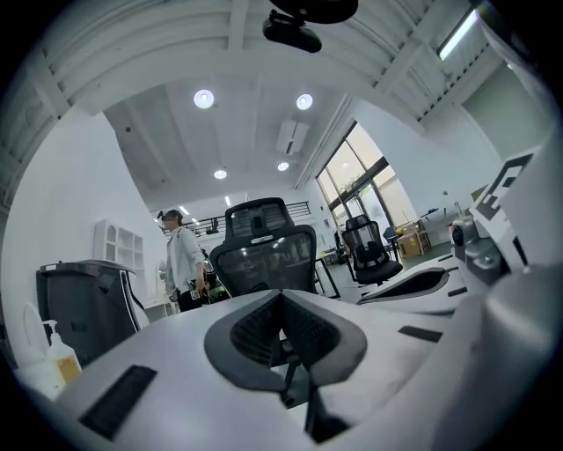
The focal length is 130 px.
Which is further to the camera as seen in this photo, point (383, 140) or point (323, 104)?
point (323, 104)

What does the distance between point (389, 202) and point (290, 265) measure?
440.4 centimetres

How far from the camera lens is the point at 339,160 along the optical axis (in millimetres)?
4692

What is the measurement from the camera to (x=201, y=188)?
4.80 m

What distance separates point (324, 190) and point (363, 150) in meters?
2.58

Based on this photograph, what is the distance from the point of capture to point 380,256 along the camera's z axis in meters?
1.46

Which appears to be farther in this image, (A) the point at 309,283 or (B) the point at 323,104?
(B) the point at 323,104

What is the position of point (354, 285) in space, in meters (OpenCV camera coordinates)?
(1.437, 1.171, 2.245)

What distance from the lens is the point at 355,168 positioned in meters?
4.15

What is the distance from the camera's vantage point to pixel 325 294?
2.23 metres

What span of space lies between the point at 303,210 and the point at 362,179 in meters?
2.66

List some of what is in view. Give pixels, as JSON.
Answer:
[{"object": "standing person", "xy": [182, 261]}]

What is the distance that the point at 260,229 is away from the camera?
21.42 inches

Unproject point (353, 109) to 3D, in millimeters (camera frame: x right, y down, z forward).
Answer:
(2178, -3456, 2943)

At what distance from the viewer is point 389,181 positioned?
3230mm

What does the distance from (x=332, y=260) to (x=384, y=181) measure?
9.738 feet

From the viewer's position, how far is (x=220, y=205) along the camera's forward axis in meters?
5.14

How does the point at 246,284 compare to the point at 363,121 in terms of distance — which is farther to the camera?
the point at 363,121
